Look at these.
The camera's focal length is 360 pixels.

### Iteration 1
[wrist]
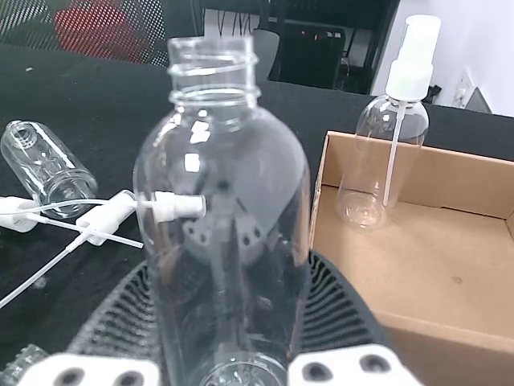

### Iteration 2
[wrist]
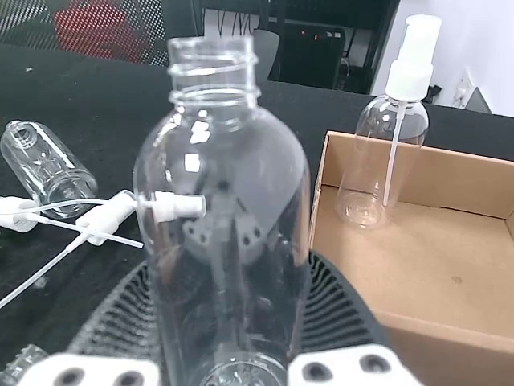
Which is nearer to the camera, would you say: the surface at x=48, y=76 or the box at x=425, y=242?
box at x=425, y=242
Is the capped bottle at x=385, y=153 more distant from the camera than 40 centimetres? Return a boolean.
False
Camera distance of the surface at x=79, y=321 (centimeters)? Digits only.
21.1
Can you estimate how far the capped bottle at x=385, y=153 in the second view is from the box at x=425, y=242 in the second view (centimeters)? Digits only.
8.2
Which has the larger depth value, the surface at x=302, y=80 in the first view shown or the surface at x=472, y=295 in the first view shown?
surface at x=302, y=80 in the first view shown
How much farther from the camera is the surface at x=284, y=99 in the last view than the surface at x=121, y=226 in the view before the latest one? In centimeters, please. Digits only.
19.9
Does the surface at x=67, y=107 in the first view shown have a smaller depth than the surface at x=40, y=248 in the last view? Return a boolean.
False
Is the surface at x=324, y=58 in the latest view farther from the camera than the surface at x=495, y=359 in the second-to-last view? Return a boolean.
True
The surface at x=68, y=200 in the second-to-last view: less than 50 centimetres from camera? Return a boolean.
True
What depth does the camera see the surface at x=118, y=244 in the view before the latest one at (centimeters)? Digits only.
24.8
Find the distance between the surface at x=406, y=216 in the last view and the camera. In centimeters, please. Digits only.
31.2
